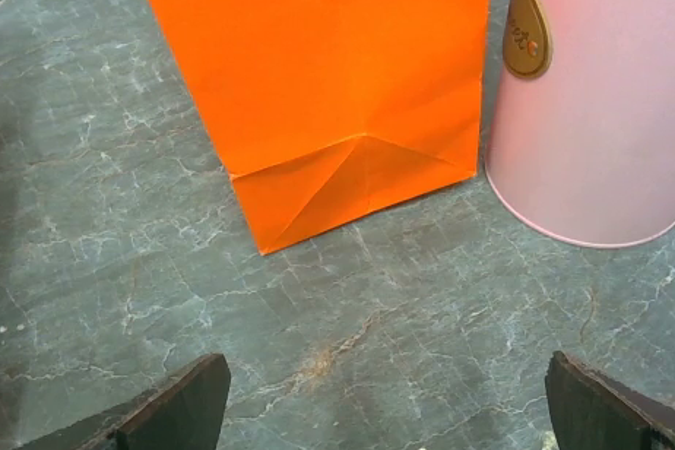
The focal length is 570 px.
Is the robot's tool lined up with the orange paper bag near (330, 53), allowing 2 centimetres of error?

no

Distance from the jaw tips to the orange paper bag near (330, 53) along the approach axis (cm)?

10.6

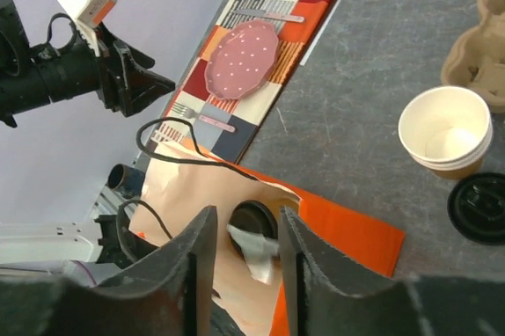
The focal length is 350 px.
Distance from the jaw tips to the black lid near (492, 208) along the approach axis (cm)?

13.9

